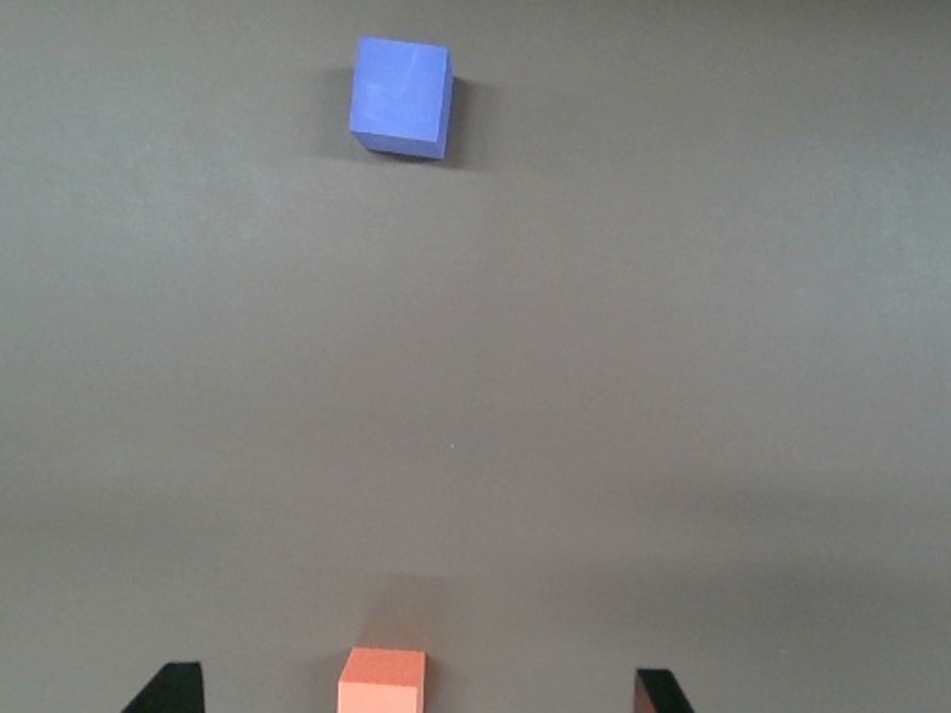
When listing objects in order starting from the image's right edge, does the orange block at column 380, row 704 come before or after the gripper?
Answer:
after
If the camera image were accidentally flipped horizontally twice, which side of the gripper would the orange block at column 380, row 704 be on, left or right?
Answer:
left
